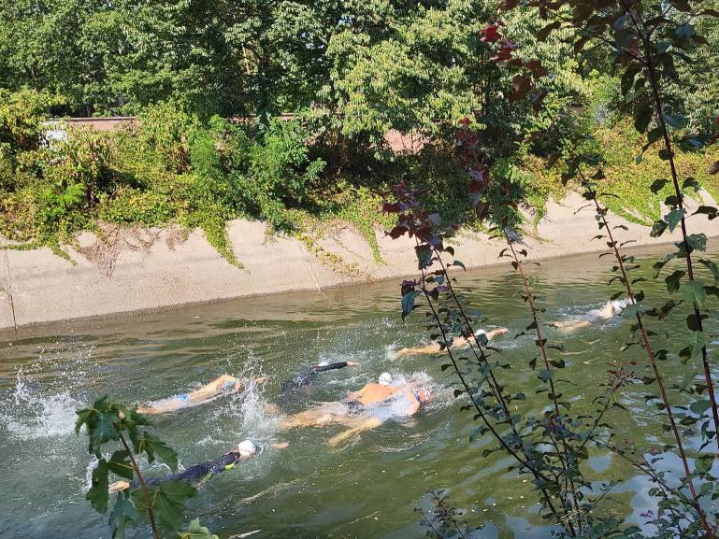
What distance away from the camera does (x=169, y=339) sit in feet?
37.9

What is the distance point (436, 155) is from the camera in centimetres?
2066

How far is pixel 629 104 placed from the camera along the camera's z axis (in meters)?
2.21

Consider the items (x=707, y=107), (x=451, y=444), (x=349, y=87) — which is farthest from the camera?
(x=707, y=107)

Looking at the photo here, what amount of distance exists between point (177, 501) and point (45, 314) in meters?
12.7

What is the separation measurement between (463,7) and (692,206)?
1045 centimetres

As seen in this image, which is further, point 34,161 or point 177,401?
point 34,161

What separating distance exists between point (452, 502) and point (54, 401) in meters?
5.55

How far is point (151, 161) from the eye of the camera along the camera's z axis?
58.9ft

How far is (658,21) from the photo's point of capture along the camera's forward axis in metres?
1.96

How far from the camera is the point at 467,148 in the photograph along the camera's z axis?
2.77 metres

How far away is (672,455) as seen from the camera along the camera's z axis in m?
5.79

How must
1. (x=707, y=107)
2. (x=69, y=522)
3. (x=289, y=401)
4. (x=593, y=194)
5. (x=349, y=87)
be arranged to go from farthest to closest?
(x=707, y=107), (x=349, y=87), (x=289, y=401), (x=69, y=522), (x=593, y=194)

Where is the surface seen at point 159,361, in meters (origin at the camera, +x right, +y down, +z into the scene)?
(-3.00, 1.39, 10.18)

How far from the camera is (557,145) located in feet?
9.07

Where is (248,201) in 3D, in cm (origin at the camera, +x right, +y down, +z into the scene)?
(-278, -171, 1683)

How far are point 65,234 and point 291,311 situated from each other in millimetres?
5497

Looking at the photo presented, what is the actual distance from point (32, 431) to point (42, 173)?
397 inches

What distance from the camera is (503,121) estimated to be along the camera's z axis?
1861 centimetres

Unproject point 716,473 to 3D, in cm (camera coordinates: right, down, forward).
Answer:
(297, 170, 537)

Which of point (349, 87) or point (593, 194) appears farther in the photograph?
point (349, 87)

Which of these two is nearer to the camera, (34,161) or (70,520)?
(70,520)

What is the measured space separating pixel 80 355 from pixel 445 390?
6020 mm
